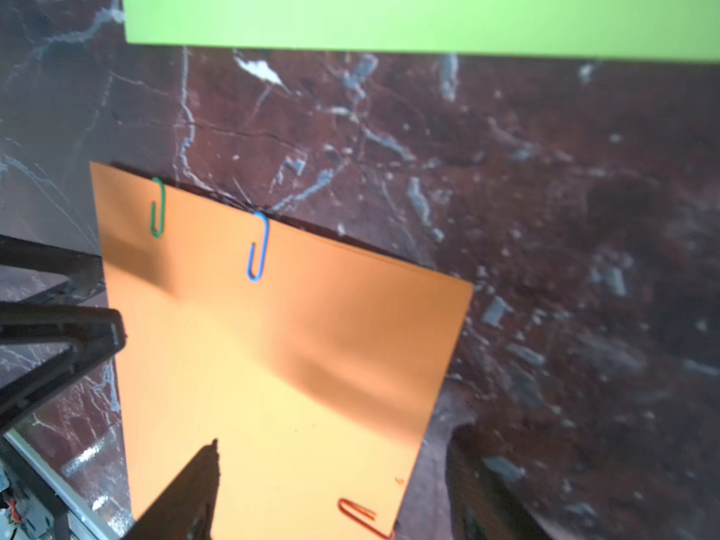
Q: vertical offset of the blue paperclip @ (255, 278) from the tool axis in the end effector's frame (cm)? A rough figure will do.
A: 4 up
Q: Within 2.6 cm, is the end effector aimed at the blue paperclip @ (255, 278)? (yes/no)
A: No.
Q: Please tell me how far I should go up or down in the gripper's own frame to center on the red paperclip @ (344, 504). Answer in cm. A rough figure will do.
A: 4 down
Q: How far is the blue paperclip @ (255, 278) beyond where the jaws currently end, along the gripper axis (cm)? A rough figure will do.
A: 4
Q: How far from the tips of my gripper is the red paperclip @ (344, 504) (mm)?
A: 39
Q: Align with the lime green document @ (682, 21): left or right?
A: right
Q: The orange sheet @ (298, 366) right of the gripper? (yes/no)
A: No.
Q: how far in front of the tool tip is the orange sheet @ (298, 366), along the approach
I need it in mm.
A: 26
